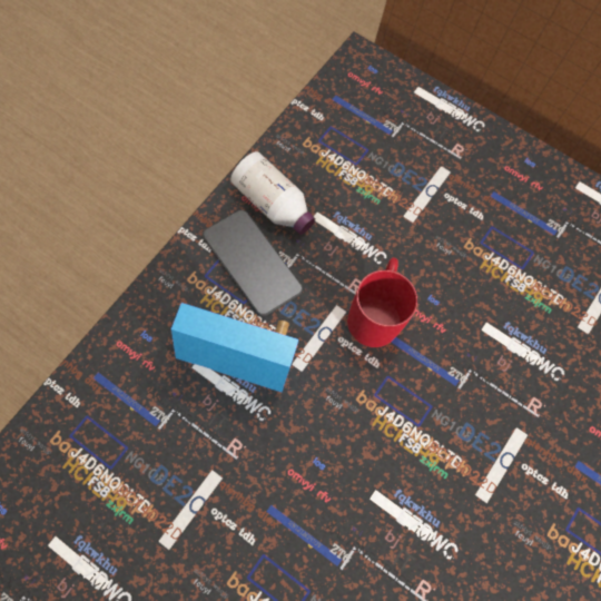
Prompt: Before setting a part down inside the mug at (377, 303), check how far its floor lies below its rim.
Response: 7.8 centimetres.

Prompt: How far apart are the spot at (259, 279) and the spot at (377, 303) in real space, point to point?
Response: 15.9 centimetres.

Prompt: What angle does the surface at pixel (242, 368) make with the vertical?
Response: 0 deg.

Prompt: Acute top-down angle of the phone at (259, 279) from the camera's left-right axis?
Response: 55 deg.

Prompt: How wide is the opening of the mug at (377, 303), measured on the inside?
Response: 7.1 centimetres.

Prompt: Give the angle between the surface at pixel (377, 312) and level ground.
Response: 0 deg.

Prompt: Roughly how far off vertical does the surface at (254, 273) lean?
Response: 90 deg.

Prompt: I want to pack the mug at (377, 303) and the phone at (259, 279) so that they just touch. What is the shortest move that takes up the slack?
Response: 6.7 centimetres.

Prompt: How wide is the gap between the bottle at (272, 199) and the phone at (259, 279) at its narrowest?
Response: 1.5 centimetres.

